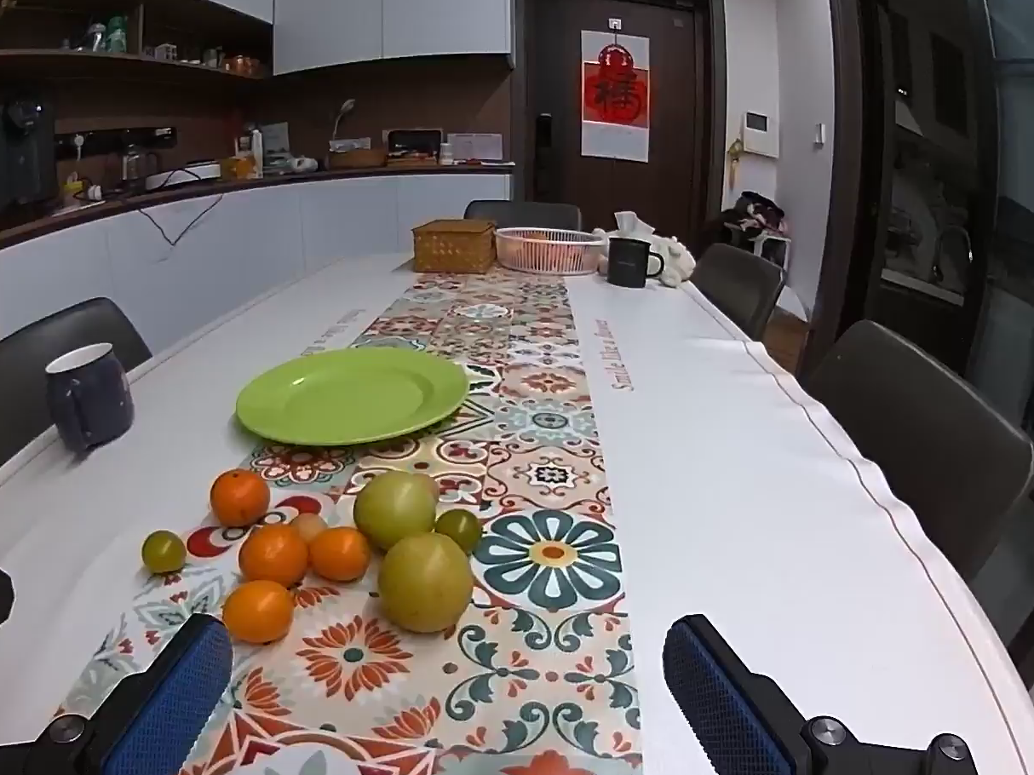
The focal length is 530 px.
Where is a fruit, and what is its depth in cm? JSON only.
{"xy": [423, 576], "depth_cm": 24.6}
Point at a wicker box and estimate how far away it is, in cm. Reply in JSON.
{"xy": [442, 245], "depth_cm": 103.1}
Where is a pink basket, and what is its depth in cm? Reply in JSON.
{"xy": [523, 249], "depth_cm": 105.6}
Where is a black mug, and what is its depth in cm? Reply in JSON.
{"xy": [88, 384], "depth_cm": 40.9}
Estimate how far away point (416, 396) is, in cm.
49.8
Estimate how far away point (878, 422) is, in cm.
41.8
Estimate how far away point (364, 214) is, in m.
2.013
